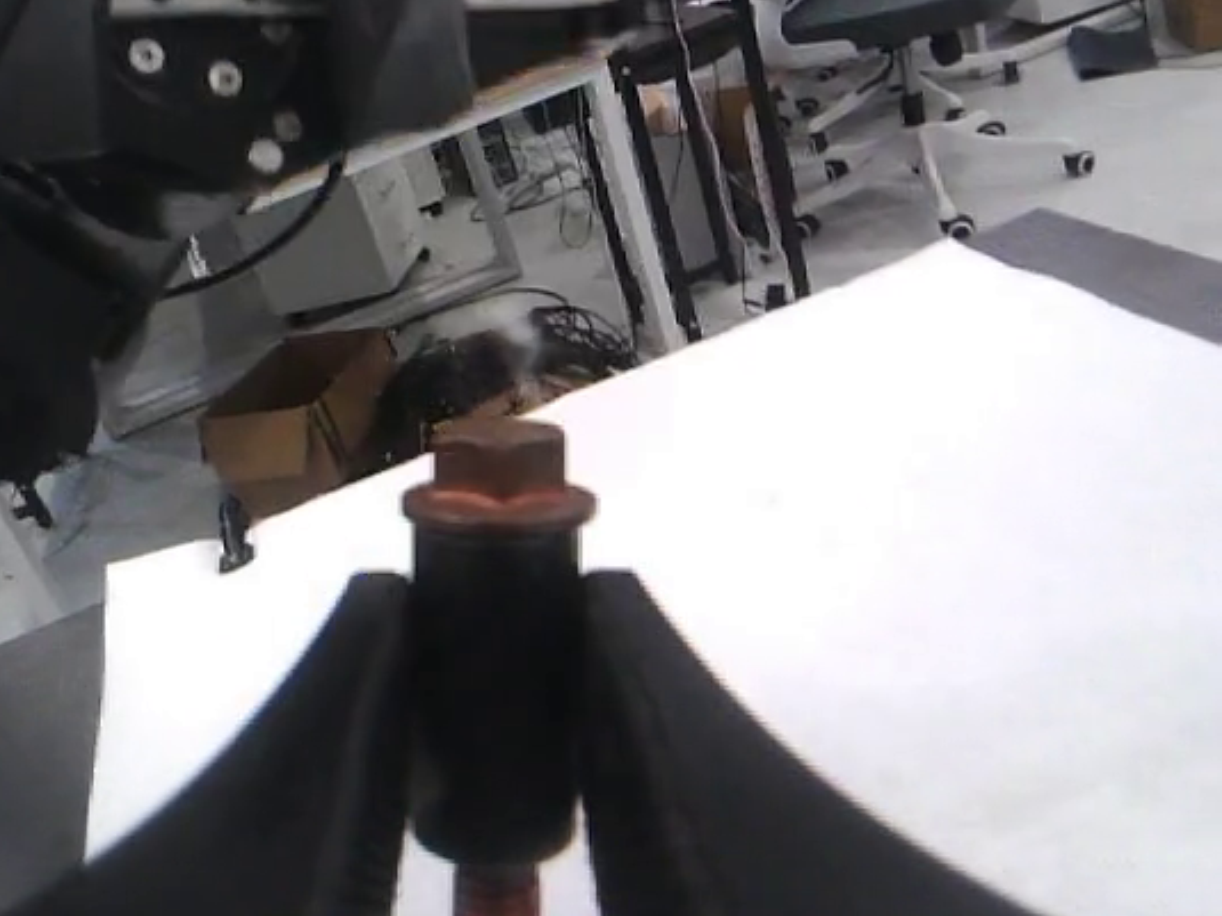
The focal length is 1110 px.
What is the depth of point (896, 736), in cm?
41.1
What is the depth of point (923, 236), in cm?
234.5
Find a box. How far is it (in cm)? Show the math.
Location: (286, 432)
Edges: (229, 485), (392, 345)
Apparent size = √((392 - 229)² + (485 - 345)²) = 215 px
Real size ≈ 40.9 cm
Depth = focal length · real size / apparent size = 1110 · 40.9 / 215 = 211.2 cm
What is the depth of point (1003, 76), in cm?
306.3
